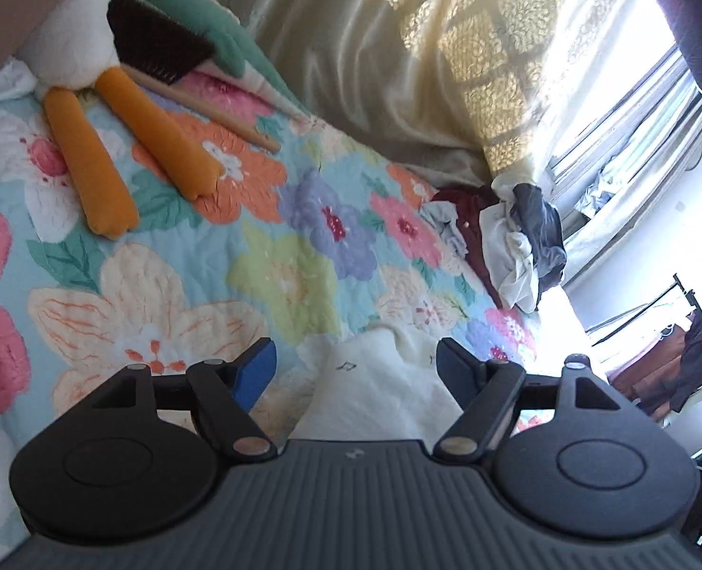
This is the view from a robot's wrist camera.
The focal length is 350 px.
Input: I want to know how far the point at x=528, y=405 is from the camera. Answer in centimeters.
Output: Looks like 8.6 cm.
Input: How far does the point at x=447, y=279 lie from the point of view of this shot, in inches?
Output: Roughly 22.4 in.
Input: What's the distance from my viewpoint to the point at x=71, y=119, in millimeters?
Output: Looks like 184 mm.
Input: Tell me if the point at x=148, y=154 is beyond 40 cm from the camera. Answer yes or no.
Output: no
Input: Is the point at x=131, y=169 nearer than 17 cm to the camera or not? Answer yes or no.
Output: no
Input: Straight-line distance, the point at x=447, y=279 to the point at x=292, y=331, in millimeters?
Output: About 355 mm.
